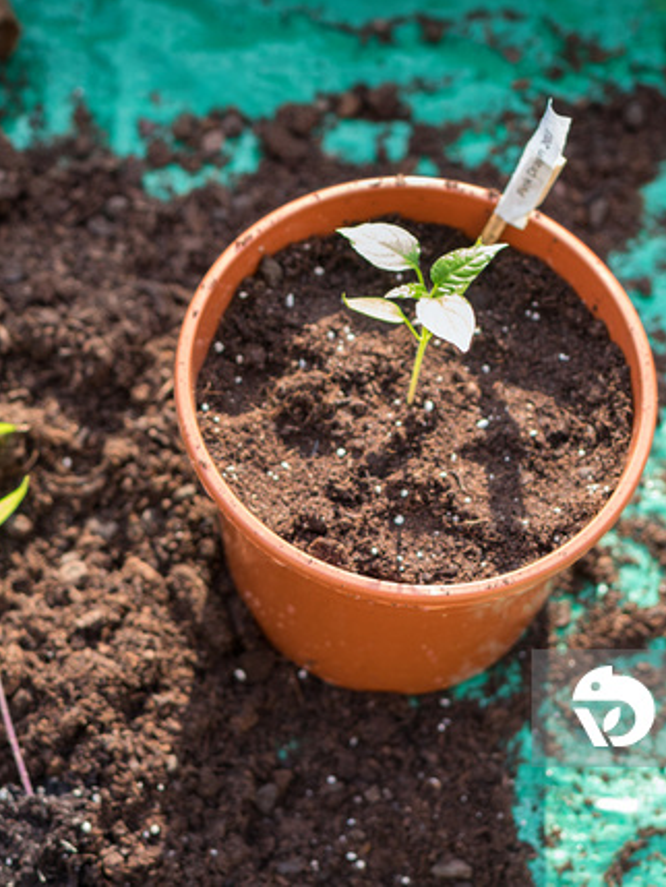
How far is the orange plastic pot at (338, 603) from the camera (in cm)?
55.5
